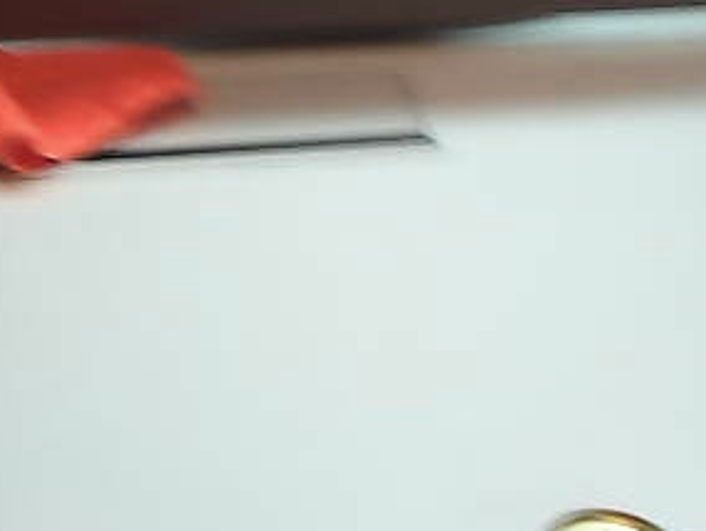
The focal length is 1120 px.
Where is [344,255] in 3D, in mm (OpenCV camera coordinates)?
(-5, -5, 593)

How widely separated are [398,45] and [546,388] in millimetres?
361

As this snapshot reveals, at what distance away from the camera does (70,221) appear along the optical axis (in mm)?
604

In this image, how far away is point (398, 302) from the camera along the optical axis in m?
0.56

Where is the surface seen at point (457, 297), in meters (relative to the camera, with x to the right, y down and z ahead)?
(0.053, 0.016, 0.569)

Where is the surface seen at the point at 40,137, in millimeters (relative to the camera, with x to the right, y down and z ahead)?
(-181, -74, 642)

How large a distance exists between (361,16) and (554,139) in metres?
0.17

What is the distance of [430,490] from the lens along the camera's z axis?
0.47m

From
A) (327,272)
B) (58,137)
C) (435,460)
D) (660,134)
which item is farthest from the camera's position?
(660,134)

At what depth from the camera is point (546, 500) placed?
0.47 m

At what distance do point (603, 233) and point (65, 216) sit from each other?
296 mm

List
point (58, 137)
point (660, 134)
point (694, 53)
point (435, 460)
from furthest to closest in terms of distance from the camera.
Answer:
point (694, 53) > point (660, 134) > point (58, 137) > point (435, 460)

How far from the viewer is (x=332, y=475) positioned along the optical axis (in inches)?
18.55

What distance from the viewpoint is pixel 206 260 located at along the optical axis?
0.58 m

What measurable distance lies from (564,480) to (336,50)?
0.41 m

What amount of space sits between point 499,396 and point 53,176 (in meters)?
0.29

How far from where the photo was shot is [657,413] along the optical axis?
51.1cm

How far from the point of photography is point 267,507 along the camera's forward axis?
456 mm

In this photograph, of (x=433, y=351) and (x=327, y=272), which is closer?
(x=433, y=351)

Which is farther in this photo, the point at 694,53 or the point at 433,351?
the point at 694,53

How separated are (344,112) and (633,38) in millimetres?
256

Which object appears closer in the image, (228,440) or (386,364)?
(228,440)

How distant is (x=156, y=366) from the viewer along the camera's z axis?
1.693 feet
